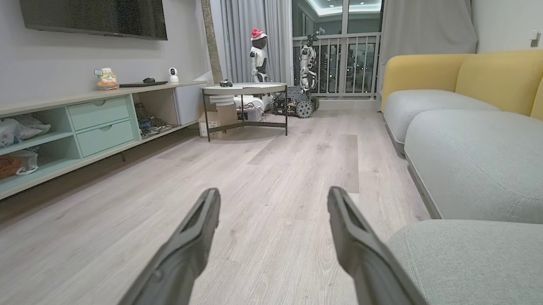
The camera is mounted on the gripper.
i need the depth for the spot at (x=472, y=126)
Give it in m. around 1.084 m
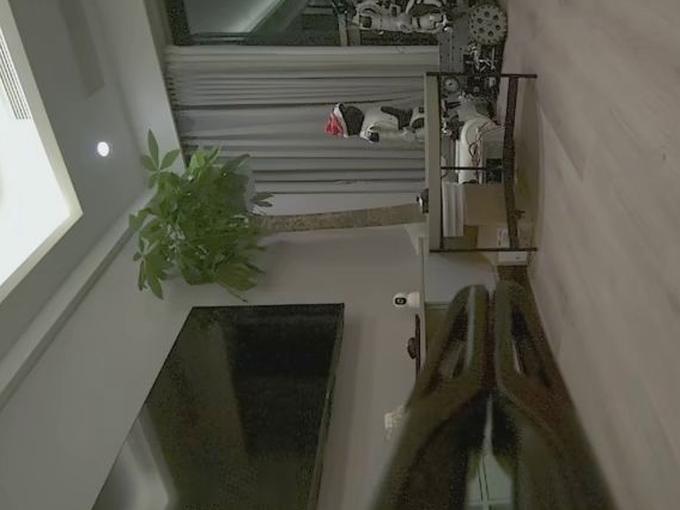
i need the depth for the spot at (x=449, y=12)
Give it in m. around 3.089 m
